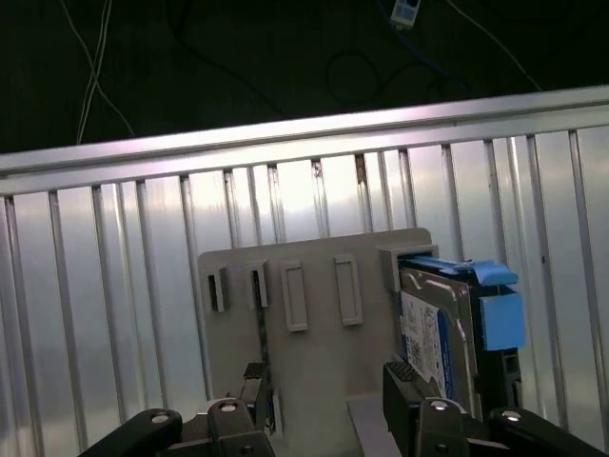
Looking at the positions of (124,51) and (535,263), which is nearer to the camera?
(535,263)

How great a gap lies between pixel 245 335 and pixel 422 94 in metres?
1.094

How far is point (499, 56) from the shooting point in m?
1.191

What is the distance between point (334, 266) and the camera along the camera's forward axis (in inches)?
13.09

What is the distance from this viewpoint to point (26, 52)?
1.184m

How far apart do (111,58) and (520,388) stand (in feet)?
4.520

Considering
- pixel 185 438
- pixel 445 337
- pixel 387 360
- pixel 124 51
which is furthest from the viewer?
pixel 124 51

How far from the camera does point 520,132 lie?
1.134ft

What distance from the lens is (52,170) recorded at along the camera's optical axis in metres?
0.343

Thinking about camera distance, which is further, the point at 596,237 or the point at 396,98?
the point at 396,98

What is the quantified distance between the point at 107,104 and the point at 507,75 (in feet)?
4.185

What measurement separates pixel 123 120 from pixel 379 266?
3.698 ft

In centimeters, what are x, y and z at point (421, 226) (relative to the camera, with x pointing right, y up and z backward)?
(10.9, 0.6, -34.5)

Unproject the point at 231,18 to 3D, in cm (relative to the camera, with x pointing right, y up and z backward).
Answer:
(-22.2, 67.4, -118.1)

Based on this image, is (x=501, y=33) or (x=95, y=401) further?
(x=501, y=33)

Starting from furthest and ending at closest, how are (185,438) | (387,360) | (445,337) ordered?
(387,360), (445,337), (185,438)

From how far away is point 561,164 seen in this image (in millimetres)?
346

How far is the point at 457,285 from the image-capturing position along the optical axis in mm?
201

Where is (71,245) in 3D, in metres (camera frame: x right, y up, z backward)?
(-0.208, -0.011, -0.338)

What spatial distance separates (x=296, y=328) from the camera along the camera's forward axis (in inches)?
12.71

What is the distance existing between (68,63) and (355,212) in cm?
126.6

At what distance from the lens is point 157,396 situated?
34.0cm

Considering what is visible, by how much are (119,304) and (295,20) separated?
1.126 metres
